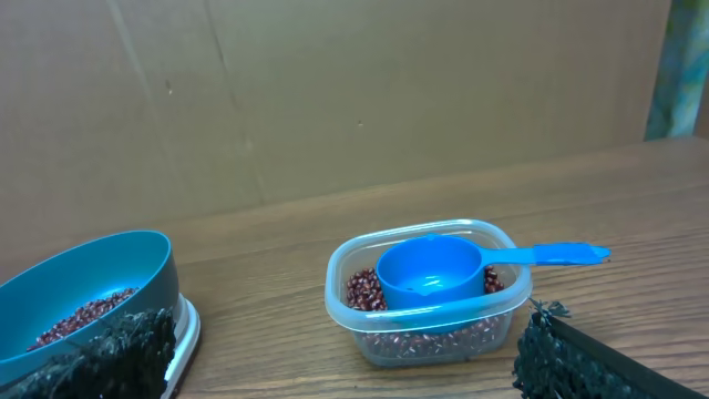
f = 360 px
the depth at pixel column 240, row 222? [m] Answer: 0.608 metres
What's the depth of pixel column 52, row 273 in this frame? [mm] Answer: 361 millimetres
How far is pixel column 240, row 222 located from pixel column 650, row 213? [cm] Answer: 57.4 centimetres
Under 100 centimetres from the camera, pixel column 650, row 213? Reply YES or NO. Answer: YES
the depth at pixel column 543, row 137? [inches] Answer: 24.0 inches
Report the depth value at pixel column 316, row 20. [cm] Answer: 53.3 centimetres
